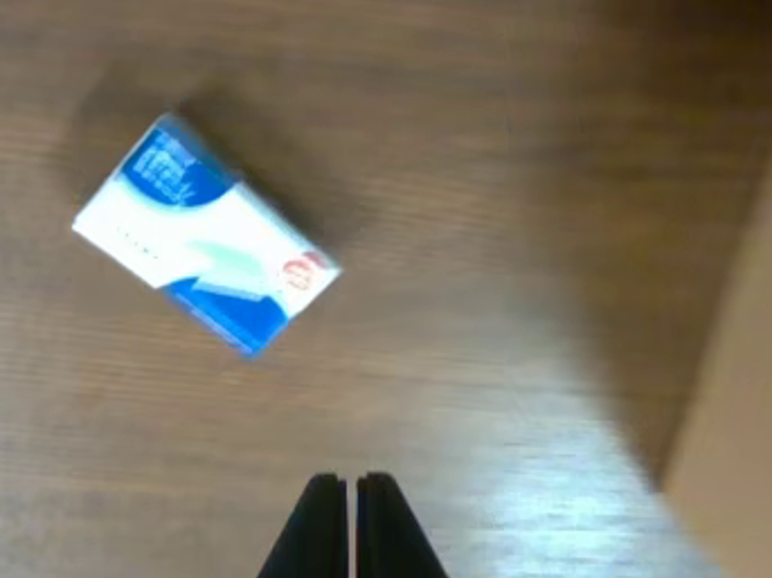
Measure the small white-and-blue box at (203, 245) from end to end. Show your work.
Real span ≈ 5.0 cm
Endpoints: (119, 168), (289, 323)
Span in pixels = sqrt((289 - 119)^2 + (323 - 168)^2) = 230 px
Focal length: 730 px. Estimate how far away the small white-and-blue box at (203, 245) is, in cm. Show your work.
Depth = focal length * real span / span in pixels = 730 * 5.0 / 230 = 15.9 cm
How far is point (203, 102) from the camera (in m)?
0.168
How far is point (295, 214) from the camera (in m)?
0.178
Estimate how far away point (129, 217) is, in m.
0.158
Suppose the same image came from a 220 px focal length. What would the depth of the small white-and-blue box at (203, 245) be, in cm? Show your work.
Depth = focal length * real span / span in pixels = 220 * 5.0 / 230 = 4.8 cm
